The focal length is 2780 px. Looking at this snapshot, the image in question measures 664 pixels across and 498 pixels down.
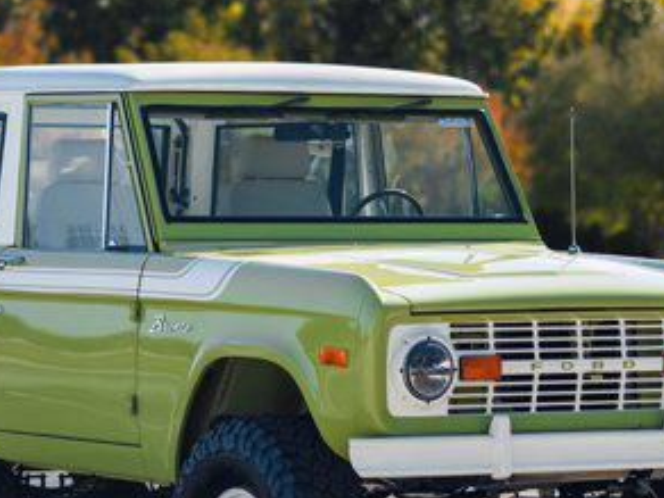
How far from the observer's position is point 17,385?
11.3 m

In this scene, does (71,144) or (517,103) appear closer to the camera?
(71,144)

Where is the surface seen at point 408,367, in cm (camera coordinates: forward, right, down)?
(955, 26, 41)

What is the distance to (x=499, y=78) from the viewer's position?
77115 mm

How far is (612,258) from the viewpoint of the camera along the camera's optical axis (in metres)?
11.1

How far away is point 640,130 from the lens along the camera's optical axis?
56.9 metres

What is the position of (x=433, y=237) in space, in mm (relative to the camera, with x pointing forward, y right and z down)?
(11497, 418, -47)

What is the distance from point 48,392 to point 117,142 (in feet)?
3.40

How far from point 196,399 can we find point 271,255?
61 centimetres

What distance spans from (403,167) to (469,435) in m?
2.28

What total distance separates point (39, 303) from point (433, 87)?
77.3 inches

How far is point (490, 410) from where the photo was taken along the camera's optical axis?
9.78 meters

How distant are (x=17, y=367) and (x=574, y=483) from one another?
240cm

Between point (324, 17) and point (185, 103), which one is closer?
point (185, 103)

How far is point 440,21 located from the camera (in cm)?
7651

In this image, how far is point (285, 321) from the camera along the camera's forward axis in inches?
387

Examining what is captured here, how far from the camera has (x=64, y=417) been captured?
11.0 m

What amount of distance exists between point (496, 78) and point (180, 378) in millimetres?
67154

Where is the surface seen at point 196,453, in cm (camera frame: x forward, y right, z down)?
(1010, -49, 75)

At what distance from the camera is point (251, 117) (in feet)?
37.1

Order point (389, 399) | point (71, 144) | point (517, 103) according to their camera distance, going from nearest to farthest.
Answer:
point (389, 399), point (71, 144), point (517, 103)

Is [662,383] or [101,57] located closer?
[662,383]

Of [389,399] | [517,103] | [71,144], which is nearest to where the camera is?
[389,399]
